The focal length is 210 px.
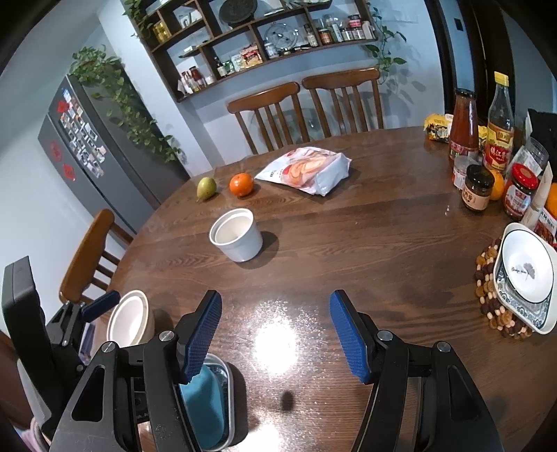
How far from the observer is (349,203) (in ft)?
1.263

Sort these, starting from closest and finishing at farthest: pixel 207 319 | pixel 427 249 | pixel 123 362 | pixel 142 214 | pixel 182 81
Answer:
1. pixel 123 362
2. pixel 207 319
3. pixel 427 249
4. pixel 182 81
5. pixel 142 214

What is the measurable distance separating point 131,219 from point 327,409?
1678mm

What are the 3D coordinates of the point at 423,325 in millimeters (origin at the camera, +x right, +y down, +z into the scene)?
(181, 108, 204)

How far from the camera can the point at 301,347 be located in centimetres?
24.7

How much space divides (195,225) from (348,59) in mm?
1260

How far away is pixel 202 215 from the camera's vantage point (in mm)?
546

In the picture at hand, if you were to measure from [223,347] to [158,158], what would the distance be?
1445 mm

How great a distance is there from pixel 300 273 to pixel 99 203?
1.743m

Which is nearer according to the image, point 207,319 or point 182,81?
point 207,319

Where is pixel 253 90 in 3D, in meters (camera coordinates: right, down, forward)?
(-0.148, -0.952, 1.141)

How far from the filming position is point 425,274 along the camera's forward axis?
244 mm

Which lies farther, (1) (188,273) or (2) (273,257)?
(1) (188,273)

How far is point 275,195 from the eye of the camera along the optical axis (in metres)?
0.480

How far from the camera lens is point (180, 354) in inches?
2.76

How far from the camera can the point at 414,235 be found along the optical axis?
0.290 metres

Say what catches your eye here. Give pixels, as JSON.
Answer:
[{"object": "blue-patterned square dish", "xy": [522, 309]}, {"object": "beaded trivet", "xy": [494, 306]}]

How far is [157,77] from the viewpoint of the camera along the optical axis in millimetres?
923
